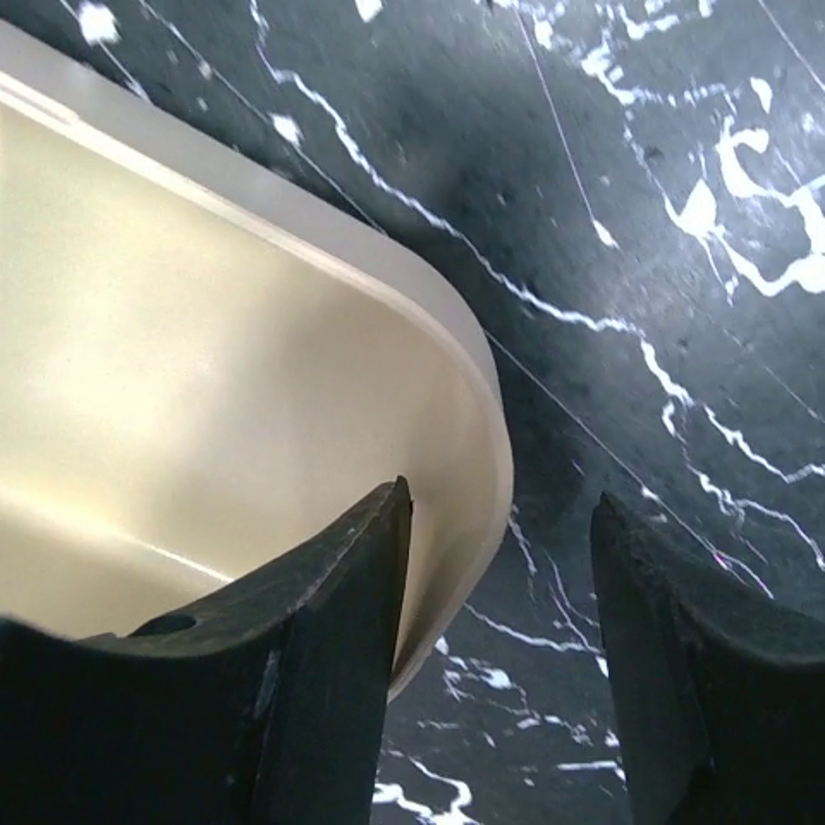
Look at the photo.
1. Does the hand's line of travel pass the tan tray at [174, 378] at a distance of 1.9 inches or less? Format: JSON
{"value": false}
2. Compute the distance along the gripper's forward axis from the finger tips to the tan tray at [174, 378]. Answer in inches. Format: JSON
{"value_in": 0.7}
